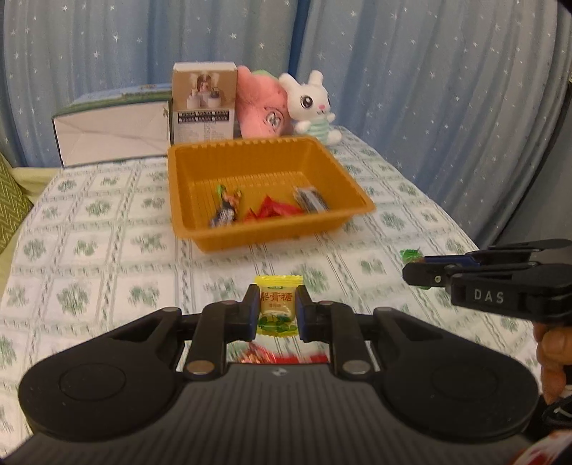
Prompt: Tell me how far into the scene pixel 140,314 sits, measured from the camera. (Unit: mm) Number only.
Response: 257

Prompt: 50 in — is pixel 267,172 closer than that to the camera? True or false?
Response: true

